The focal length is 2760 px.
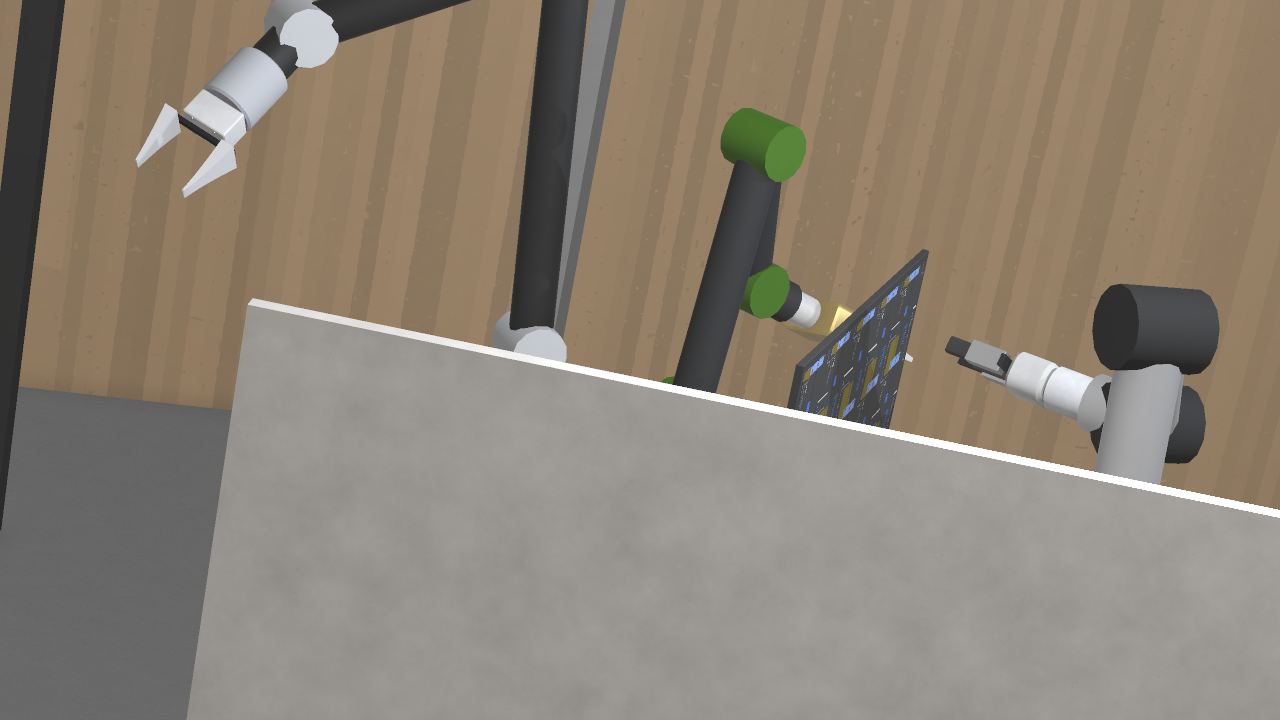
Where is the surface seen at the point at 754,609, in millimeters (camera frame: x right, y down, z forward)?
(99, 216, 2391)

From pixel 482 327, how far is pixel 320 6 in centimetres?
286.5

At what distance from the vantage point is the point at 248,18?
5851mm

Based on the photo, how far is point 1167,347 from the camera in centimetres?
279.9

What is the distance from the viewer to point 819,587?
7.808 feet

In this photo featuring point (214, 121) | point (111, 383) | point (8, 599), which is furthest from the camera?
point (111, 383)

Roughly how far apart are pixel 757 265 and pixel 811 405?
70.5cm

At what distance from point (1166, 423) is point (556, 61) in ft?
3.041

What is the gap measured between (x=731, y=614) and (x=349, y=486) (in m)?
0.349

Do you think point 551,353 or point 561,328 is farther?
point 561,328

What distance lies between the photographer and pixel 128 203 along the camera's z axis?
5943 millimetres

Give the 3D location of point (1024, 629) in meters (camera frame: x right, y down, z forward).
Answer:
(0.331, 0.232, 2.374)

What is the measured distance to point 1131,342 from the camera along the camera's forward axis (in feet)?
9.159

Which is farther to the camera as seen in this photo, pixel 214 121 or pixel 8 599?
pixel 8 599

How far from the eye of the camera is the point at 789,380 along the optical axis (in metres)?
6.347

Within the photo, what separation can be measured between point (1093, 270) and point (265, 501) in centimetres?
422.1

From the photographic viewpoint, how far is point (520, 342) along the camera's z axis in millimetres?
3453

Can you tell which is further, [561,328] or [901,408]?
[901,408]

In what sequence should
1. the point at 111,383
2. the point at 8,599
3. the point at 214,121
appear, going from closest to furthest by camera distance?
the point at 214,121
the point at 8,599
the point at 111,383

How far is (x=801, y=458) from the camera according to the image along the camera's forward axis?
2346 mm

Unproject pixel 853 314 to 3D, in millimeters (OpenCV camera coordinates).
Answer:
(217, -46, 2804)

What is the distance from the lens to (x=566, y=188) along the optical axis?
11.228ft

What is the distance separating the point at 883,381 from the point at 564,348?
0.568 metres
